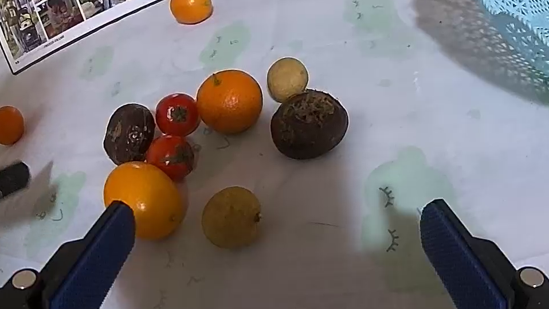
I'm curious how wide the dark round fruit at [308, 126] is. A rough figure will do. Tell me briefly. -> Around 39 mm across.
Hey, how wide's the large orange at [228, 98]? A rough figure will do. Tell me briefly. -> About 38 mm across.
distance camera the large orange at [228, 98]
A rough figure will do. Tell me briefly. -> Approximately 193 mm.
